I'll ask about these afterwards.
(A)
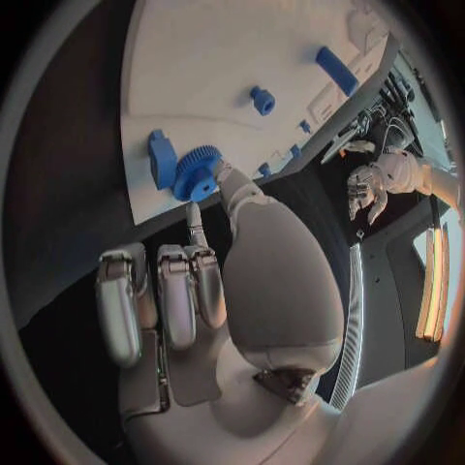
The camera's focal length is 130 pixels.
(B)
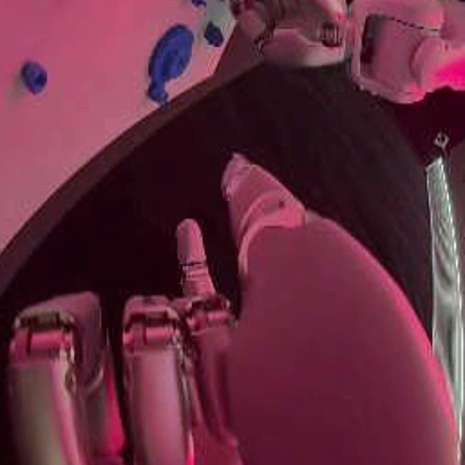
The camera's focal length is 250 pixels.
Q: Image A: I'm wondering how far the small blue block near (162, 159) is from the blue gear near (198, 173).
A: 2.1 inches
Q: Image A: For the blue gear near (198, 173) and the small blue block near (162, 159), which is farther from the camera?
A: the blue gear
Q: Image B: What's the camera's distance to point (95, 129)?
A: 9.3 inches
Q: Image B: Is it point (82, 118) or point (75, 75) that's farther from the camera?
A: point (82, 118)
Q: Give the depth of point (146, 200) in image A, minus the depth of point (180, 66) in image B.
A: -5.8 inches
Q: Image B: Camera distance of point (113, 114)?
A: 9.8 inches
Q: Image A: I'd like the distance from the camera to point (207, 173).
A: 4.6 inches
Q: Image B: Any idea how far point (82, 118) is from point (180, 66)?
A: 4.7 inches
